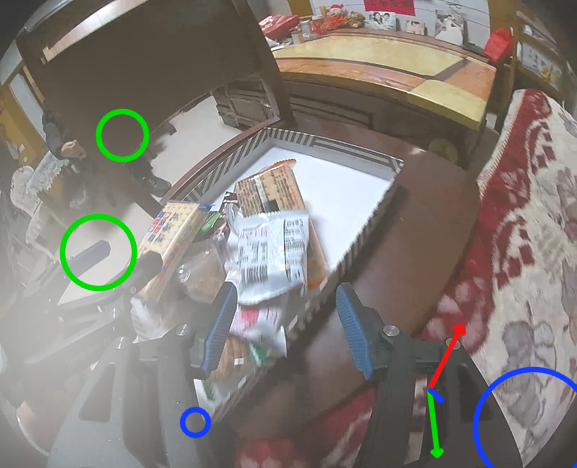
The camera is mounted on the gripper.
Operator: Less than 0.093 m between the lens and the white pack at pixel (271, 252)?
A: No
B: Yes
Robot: A: No
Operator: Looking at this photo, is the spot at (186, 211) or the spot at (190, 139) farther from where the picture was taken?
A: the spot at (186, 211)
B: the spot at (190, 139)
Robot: B: the spot at (190, 139)
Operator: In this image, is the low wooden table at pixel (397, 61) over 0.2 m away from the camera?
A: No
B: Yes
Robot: B: Yes
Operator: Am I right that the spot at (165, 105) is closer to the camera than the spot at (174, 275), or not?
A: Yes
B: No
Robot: B: No
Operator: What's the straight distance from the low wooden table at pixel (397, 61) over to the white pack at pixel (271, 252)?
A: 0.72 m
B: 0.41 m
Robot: A: 0.72 m
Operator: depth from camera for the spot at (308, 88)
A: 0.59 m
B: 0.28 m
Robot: A: 0.59 m
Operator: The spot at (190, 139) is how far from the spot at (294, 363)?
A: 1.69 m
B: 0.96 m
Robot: A: 1.69 m
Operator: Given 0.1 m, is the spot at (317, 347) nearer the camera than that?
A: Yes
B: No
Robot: B: No
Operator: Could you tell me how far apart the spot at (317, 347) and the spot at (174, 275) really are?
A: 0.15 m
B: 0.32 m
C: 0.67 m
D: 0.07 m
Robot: A: 0.15 m
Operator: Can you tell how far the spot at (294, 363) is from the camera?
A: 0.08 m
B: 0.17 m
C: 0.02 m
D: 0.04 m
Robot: B: 0.17 m
